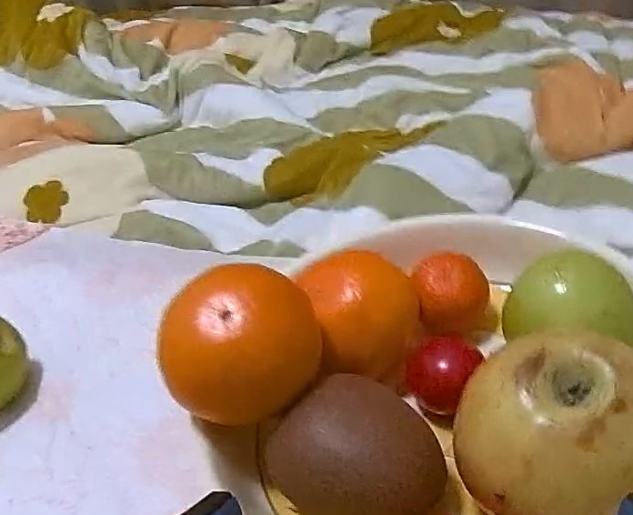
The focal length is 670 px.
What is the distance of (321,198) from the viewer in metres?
0.730

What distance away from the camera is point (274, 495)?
242 millimetres

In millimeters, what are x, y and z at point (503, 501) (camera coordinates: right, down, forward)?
(55, 72, 187)

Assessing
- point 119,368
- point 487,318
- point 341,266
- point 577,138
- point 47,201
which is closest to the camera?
point 341,266

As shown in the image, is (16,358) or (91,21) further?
(91,21)

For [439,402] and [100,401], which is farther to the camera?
[100,401]

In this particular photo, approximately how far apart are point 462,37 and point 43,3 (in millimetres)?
794

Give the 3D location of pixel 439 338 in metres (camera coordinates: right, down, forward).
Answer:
(0.049, 0.032, 0.265)

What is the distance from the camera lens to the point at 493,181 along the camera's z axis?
70.3 cm

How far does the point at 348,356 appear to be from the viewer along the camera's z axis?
26.1 cm

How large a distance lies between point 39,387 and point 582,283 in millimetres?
268

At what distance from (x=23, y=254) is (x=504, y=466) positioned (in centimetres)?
37.9

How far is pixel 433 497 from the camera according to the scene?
0.691ft

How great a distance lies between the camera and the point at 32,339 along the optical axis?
36.3cm

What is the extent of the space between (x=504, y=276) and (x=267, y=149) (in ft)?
1.875

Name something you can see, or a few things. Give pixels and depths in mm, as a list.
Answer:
- cloth (97, 472): 280 mm

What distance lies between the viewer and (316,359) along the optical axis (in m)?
0.236

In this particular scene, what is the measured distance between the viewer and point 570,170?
0.738 meters
